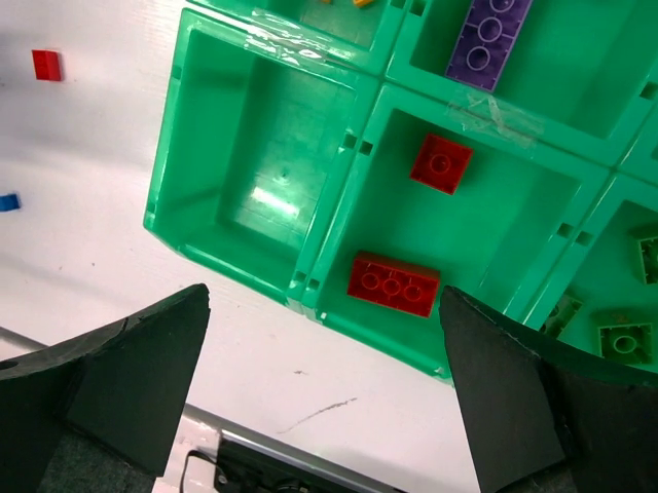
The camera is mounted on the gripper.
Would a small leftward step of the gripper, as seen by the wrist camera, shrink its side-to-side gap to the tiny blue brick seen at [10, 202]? yes
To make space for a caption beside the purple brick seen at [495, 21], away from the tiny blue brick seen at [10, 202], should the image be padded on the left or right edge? right
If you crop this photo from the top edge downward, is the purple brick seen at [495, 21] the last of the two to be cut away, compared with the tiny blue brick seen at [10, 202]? no
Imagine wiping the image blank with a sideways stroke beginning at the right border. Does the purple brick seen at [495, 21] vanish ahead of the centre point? yes
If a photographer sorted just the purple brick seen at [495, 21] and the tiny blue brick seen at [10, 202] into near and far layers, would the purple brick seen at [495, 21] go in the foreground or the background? the foreground
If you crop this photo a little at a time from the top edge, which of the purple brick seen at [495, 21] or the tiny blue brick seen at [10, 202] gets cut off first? the purple brick
